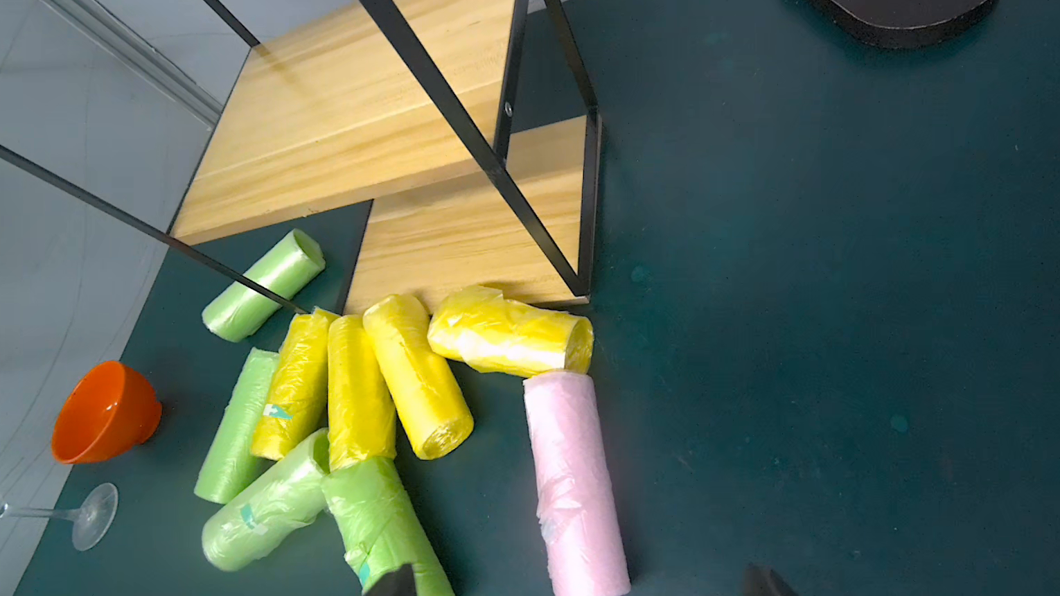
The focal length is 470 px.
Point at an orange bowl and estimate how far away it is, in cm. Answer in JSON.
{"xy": [81, 436], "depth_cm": 54.6}
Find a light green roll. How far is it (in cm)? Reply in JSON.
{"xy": [386, 540], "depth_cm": 34.1}
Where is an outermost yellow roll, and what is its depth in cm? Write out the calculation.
Position in the image: (492, 332)
Endpoints: (435, 313), (589, 363)
Apparent size = √((589 − 435)² + (363 − 313)²) = 162 px
Physical size ≈ 13.7 cm
Depth = focal length × physical size ÷ apparent size = 470 × 13.7 ÷ 162 = 39.7 cm
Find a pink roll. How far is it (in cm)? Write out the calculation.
Position in the image: (576, 503)
Endpoints: (538, 494), (609, 481)
Apparent size = √((609 − 538)² + (494 − 481)²) = 72 px
Physical size ≈ 4.8 cm
Depth = focal length × physical size ÷ apparent size = 470 × 4.8 ÷ 72 = 31.3 cm
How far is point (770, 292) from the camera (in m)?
0.349
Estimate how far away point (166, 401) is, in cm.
57.3
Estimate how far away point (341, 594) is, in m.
0.391
